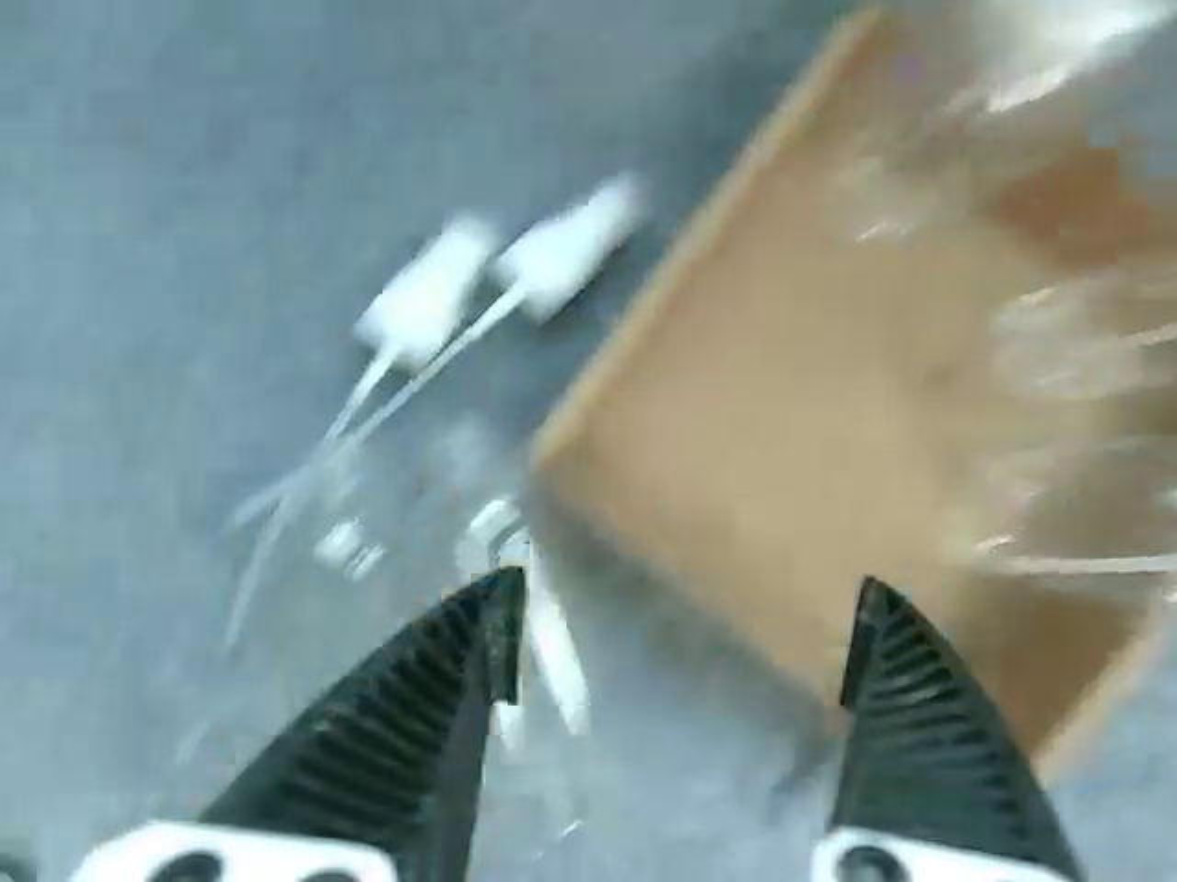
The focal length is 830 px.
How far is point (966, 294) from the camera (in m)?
0.245
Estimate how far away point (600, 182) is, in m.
0.246
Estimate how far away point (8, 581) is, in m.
0.241
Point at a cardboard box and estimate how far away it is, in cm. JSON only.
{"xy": [769, 436], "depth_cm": 24.3}
